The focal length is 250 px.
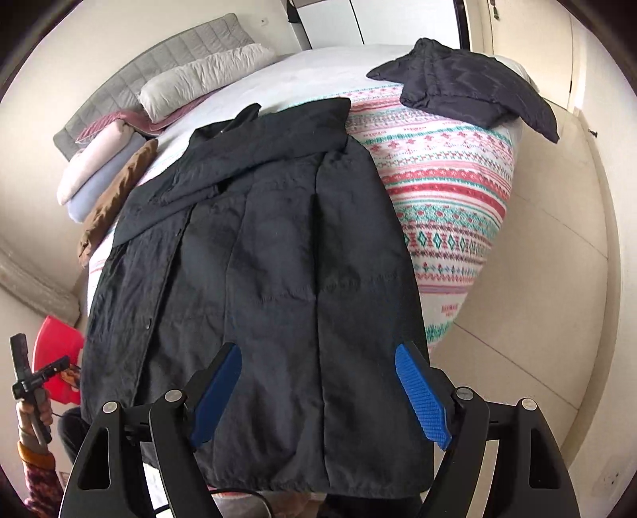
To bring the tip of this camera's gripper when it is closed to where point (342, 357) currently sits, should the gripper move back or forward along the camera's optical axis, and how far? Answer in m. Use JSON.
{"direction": "forward", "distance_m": 0.043}

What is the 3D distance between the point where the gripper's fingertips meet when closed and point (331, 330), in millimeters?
55

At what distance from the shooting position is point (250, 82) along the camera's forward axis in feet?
3.027

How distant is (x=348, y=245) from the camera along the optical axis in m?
0.227

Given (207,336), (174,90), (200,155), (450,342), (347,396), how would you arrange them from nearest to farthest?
(347,396) → (207,336) → (200,155) → (450,342) → (174,90)

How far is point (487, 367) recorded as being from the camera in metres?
0.525

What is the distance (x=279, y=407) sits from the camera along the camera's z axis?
17.1 centimetres

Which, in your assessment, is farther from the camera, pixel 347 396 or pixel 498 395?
pixel 498 395

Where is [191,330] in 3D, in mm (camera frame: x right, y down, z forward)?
(-140, 56, 242)

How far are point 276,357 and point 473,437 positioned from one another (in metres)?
0.159

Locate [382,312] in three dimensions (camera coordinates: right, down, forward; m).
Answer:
(0.048, 0.025, 0.183)

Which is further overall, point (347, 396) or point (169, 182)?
point (169, 182)

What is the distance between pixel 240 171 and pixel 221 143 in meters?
0.128

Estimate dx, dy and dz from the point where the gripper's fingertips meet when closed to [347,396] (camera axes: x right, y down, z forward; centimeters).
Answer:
(1.9, 4.6, 3.1)

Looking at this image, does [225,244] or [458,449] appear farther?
[225,244]

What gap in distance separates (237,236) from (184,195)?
7.84 inches

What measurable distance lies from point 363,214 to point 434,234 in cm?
7.5

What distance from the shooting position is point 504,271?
62.6cm

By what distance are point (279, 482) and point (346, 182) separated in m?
0.309

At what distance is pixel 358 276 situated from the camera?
0.205 meters

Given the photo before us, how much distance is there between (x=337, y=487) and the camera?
0.447 feet

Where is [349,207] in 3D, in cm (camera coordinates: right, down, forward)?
(3.1, -7.5, 24.8)

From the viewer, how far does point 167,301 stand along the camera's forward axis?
0.284 metres

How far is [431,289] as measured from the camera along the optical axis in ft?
0.720

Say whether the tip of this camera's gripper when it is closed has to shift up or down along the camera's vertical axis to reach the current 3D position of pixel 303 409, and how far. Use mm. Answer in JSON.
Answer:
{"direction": "down", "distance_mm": 59}

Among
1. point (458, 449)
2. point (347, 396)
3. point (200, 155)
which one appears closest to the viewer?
point (458, 449)

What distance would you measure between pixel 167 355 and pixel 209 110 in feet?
3.584
